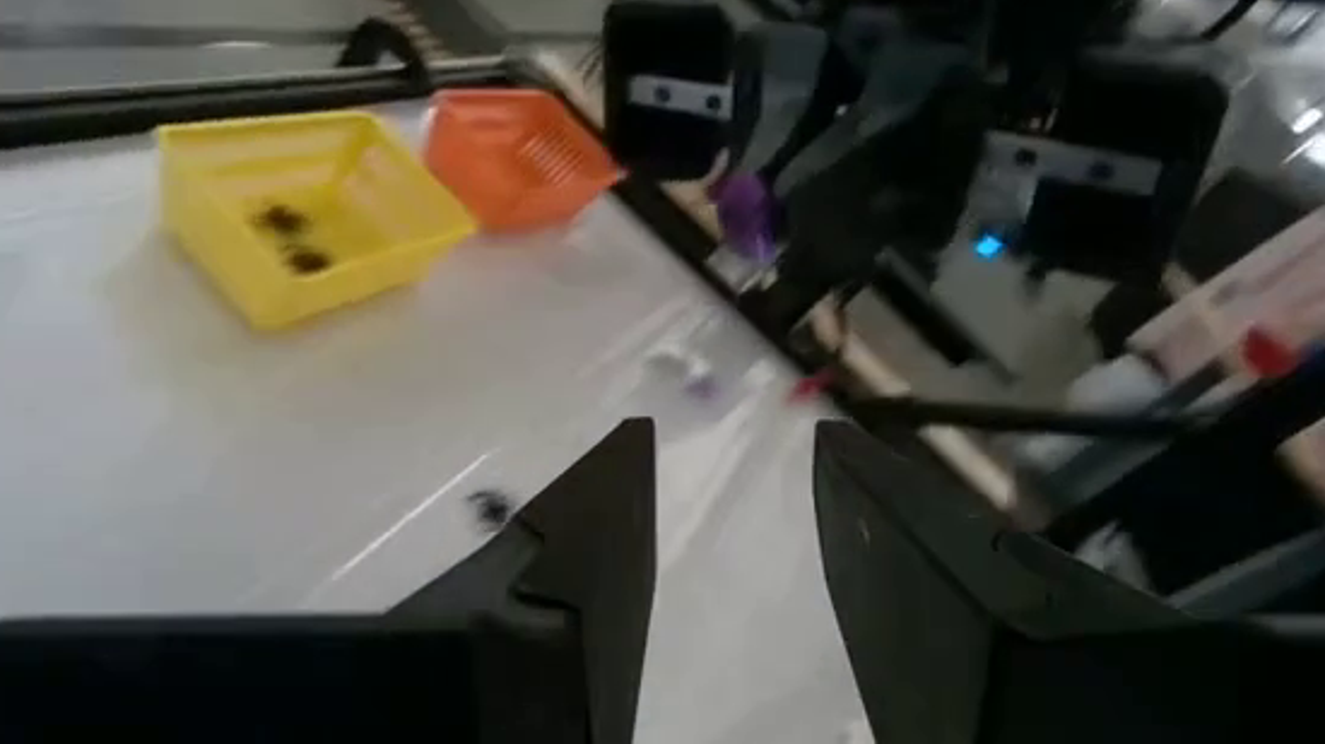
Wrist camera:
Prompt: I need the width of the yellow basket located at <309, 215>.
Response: 16.5 cm wide.

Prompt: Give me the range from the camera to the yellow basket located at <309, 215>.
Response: Roughly 49.0 cm.

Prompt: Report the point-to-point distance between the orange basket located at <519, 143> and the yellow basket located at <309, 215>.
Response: My estimate is 26.5 cm.

